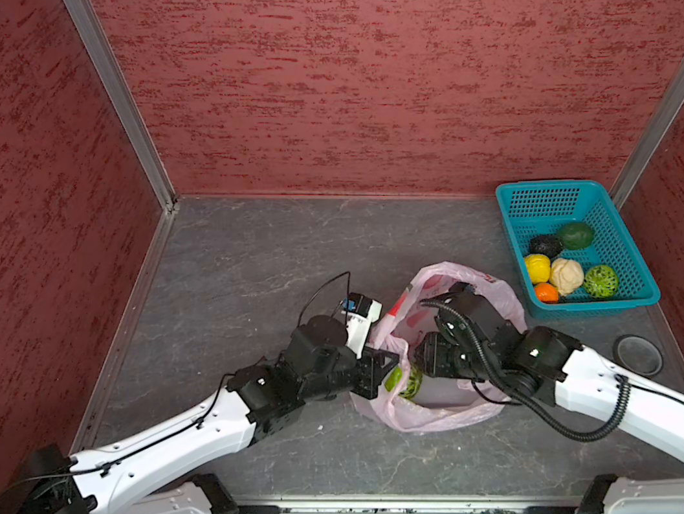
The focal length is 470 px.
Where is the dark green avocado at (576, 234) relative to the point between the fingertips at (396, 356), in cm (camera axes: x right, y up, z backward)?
43.7, 20.6, -32.3
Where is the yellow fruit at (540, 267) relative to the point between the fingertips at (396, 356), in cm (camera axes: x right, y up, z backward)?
32.9, 13.4, -25.6
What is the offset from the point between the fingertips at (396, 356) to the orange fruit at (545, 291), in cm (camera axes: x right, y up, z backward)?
32.7, 8.5, -22.0
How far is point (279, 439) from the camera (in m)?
0.84
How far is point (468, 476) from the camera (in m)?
0.81
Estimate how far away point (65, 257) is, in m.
0.86
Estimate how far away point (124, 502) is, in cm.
45.0
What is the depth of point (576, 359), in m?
0.54
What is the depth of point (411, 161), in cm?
117.8
